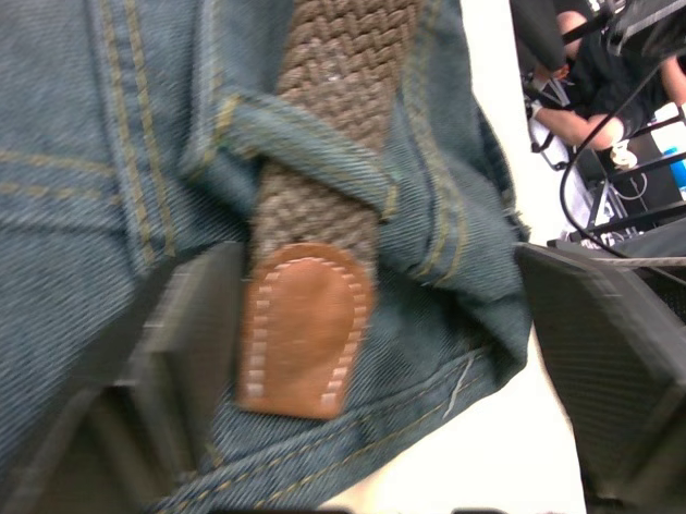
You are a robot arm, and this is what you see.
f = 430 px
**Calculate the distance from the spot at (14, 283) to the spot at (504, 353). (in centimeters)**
14.0 cm

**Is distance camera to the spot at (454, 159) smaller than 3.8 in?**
nope

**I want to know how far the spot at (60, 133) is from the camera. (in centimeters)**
8.0 cm

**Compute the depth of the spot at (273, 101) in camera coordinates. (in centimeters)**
9.2 cm

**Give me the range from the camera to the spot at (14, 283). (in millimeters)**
70 mm

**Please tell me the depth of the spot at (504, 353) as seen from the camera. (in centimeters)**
15.1 cm

